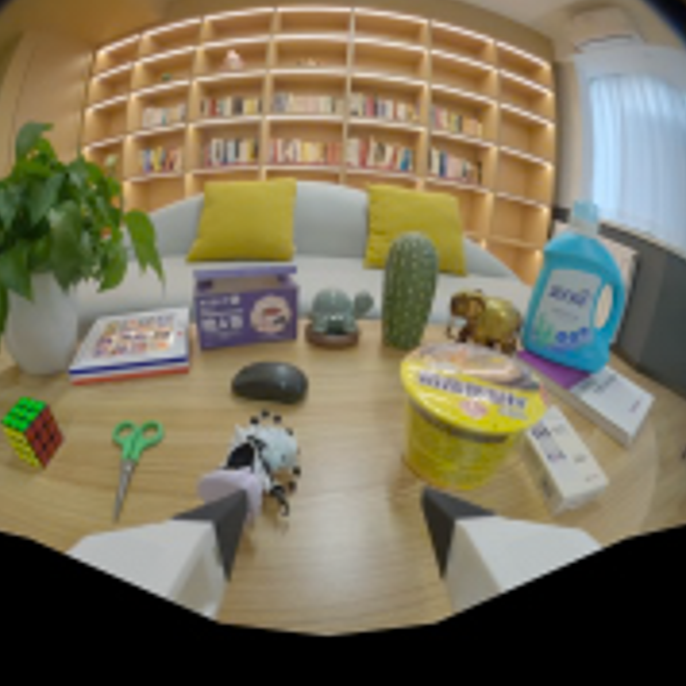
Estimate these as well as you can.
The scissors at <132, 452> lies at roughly 11.0 inches from the camera.
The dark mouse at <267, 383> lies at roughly 15.2 inches from the camera.
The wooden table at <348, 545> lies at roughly 9.1 inches from the camera.
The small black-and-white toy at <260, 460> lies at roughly 9.7 inches from the camera.
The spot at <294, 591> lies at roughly 7.5 inches from the camera.
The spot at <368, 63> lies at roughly 77.8 inches from the camera.
